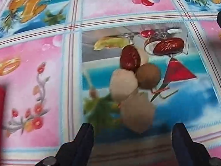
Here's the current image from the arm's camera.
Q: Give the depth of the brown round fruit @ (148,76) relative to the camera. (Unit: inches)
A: The depth is 5.8 inches.
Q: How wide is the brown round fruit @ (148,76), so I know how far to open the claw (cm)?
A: Approximately 2.1 centimeters.
